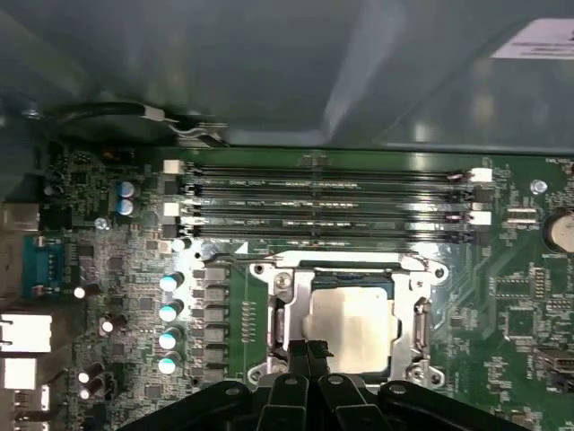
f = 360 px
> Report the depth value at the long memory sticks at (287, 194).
Approximately 18 centimetres.
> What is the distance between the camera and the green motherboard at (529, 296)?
That's 19 centimetres.
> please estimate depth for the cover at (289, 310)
Around 18 centimetres.
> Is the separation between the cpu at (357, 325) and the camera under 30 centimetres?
yes
